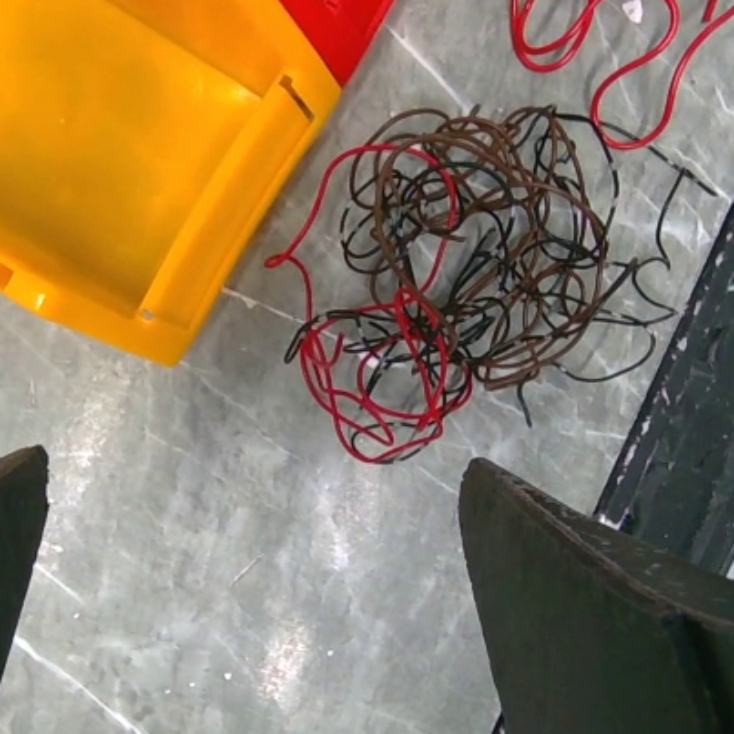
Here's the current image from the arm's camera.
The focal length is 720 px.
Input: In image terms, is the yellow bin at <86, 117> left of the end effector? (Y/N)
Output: Y
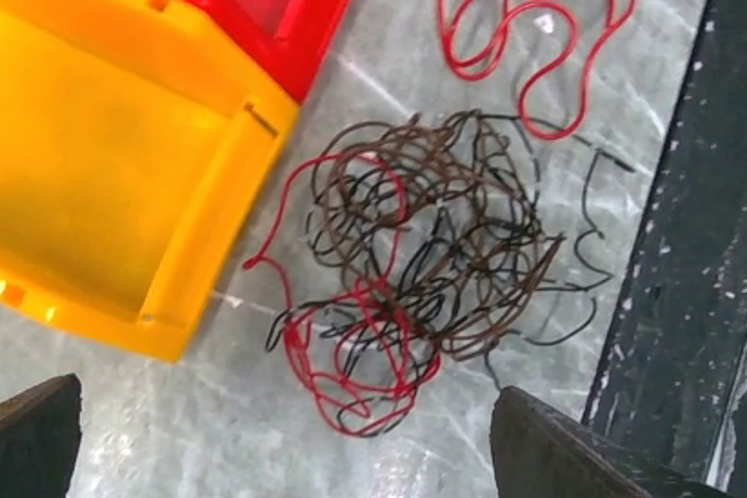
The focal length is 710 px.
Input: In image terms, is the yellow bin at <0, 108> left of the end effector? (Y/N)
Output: Y
